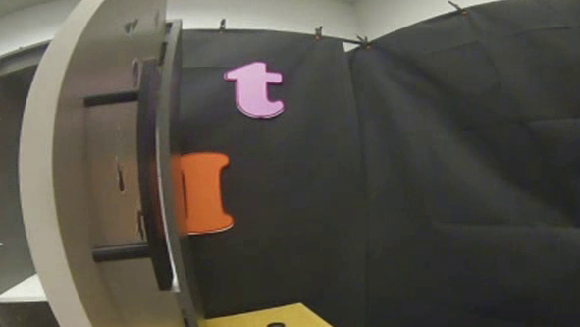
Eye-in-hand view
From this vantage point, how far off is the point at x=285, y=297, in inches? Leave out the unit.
39
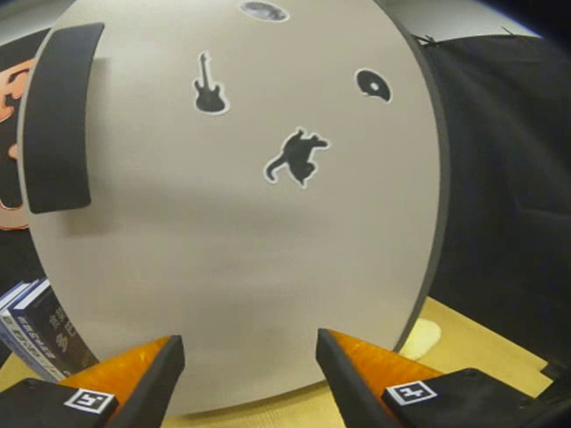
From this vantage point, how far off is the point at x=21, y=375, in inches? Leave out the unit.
11
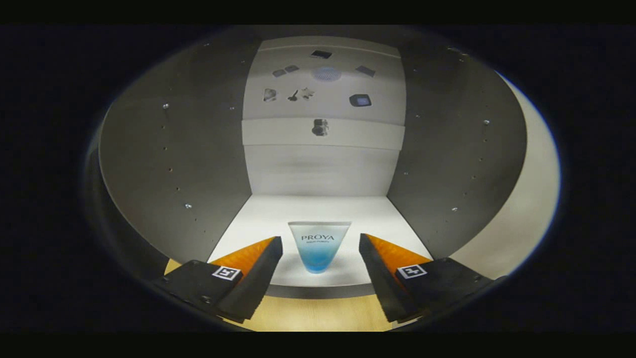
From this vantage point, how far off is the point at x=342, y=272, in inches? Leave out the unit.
8
